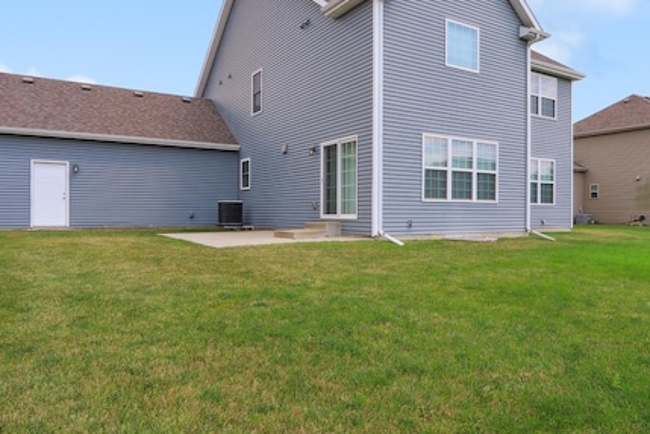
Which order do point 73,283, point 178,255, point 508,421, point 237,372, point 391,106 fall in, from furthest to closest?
point 391,106, point 178,255, point 73,283, point 237,372, point 508,421

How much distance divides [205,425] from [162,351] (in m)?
1.20

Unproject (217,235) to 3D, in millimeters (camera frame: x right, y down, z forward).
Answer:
(-2556, 434, 12472)

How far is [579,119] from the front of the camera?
1120 inches

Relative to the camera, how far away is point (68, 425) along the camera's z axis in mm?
2606

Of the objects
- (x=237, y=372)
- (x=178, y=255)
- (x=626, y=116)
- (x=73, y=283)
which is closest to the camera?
(x=237, y=372)

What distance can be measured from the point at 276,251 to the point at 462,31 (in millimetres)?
7592

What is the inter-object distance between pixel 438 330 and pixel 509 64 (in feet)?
36.0

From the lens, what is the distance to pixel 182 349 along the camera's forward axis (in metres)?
3.67

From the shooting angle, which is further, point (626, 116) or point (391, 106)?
point (626, 116)

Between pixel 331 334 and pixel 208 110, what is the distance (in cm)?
1641

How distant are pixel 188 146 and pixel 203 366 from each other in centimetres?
1426

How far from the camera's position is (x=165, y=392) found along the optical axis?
2.97 metres

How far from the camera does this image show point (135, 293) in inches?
212

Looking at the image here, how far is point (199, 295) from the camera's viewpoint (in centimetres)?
528

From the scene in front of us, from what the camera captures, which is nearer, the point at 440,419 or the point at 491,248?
the point at 440,419

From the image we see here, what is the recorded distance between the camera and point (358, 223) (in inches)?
448

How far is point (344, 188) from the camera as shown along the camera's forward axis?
1203 centimetres

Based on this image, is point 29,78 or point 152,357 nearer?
point 152,357

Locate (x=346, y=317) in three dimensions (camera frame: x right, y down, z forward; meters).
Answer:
(0.19, 0.86, 4.38)

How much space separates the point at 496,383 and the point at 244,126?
15.1 m

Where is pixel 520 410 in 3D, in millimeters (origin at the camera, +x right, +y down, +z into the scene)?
(1059, 1041, 2703)

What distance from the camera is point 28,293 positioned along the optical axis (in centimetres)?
543
